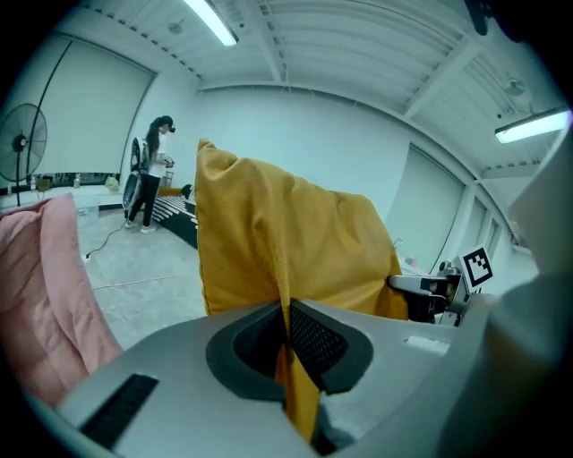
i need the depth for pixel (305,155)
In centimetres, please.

178.9 cm

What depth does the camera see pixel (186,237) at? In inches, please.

62.9 in

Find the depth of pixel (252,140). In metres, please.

1.902 m

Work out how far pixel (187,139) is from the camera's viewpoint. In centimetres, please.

209.7 cm

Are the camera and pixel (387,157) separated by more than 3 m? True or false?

False

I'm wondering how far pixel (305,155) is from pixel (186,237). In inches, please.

79.4 in

